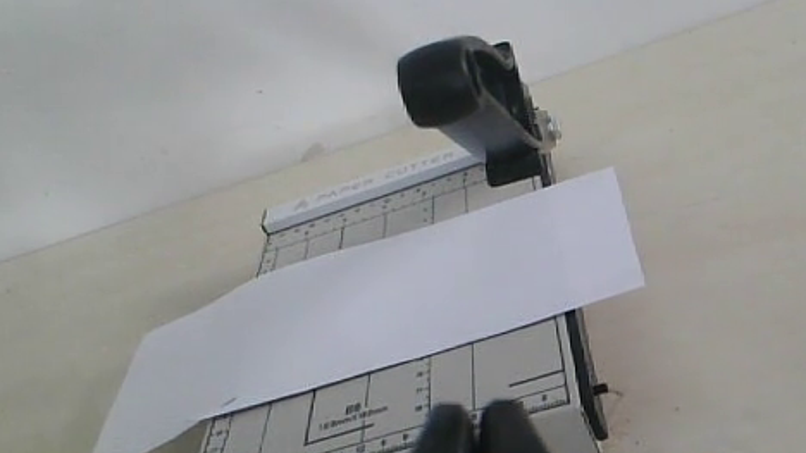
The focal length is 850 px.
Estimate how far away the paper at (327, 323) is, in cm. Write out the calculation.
Physical span: about 28.2 cm
Edges: (115, 398), (625, 220)
Apparent span = sqrt((625 - 115)^2 + (398 - 220)^2) = 540 px
Depth = focal length * physical span / apparent span = 850 * 28.2 / 540 = 44.4 cm
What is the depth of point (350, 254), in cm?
47.1
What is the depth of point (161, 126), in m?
0.65
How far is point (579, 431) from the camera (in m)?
0.34
